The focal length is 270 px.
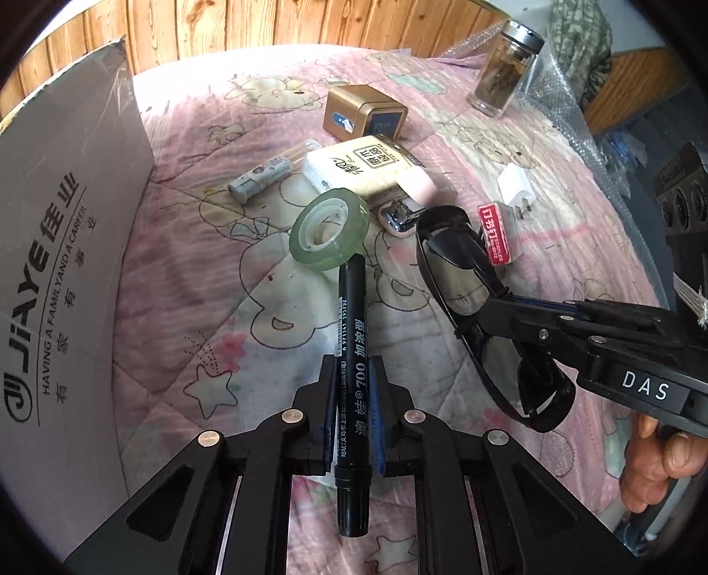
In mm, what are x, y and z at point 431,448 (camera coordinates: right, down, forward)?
(22, 42, 64)

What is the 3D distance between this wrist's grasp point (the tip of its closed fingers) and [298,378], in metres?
0.026

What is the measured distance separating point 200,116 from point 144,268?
17.9 centimetres

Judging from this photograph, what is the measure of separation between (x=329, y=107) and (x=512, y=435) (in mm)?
276

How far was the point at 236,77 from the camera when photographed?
0.251 metres

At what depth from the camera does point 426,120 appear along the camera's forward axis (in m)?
0.263

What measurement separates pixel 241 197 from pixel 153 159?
10.3 cm

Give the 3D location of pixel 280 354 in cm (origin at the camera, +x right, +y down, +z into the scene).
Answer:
(-3.4, 3.0, 12.8)

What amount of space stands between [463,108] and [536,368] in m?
0.385

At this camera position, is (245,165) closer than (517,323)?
No

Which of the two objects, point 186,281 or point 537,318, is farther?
point 186,281

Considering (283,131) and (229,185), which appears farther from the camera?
(283,131)

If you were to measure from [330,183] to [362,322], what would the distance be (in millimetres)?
92

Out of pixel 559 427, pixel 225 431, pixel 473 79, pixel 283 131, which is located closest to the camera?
pixel 225 431

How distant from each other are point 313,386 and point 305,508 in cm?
6.6

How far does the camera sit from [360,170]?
0.527 feet

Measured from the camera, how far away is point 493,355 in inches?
5.87

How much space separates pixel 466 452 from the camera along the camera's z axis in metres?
0.065

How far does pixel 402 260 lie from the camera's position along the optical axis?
16.6cm

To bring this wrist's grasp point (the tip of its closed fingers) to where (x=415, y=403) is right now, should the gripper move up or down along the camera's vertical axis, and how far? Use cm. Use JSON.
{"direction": "down", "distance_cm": 2.2}

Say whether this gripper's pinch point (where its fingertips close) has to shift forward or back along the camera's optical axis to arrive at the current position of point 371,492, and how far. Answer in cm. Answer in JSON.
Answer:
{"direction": "back", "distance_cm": 2.4}

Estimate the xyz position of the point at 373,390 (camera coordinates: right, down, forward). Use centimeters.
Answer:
(0.9, 3.6, 9.7)

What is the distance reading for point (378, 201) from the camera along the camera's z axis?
16.8 centimetres

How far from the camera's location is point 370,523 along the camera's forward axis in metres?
0.098

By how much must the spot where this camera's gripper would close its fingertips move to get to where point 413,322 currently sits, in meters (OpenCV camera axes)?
(0.036, -0.019, 0.018)

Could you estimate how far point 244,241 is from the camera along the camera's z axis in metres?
0.152

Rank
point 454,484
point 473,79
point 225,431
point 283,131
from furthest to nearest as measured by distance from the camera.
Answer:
point 473,79 → point 283,131 → point 225,431 → point 454,484
